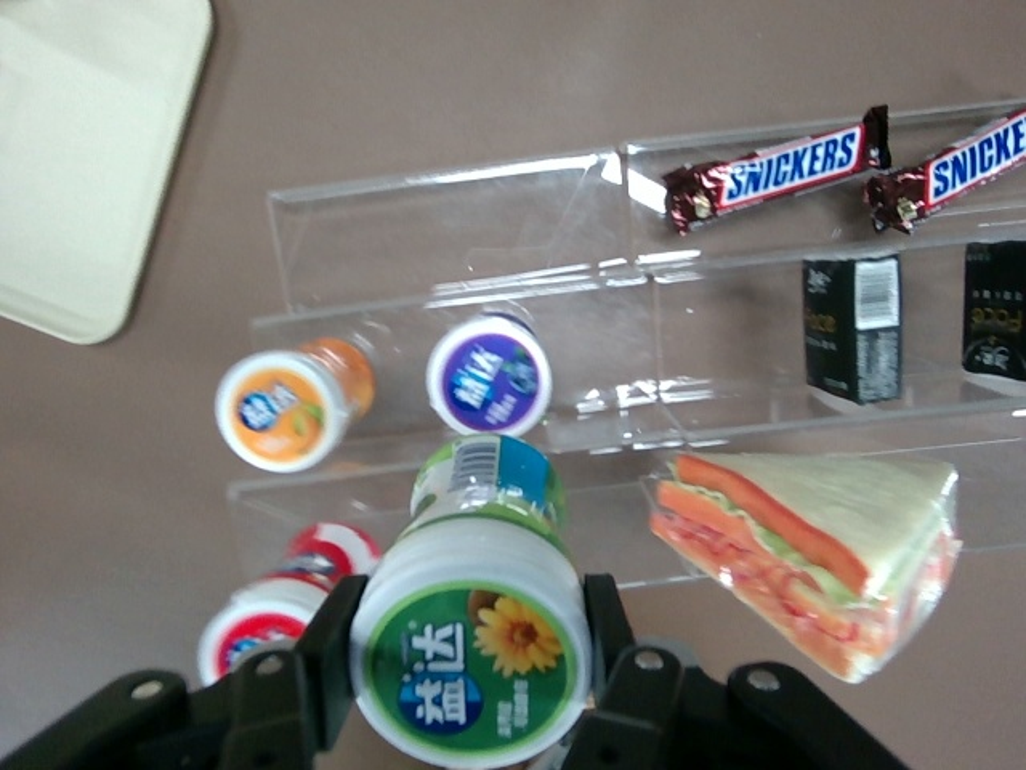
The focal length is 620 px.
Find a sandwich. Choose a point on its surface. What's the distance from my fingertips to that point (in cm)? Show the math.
Where the fingertips would meet: at (481, 598), depth ≈ 15.5 cm
Sandwich: at (839, 546), depth ≈ 21.4 cm
Forward = object depth − fingertip depth = 21.4 − 15.5 = 5.9 cm
Right of the fingertips ≈ 12.1 cm
Down from the fingertips ≈ 0.3 cm
Straight-line distance = √(forward² + right² + down²) = √(5.9² + 12.1² + 0.3²) = 13.5 cm
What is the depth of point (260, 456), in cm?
28.3
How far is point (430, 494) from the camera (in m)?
0.171
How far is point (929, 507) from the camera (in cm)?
25.2
